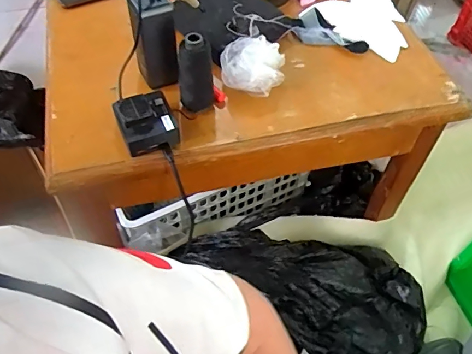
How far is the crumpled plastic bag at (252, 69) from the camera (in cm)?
62.9
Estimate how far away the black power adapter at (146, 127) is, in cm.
56.1
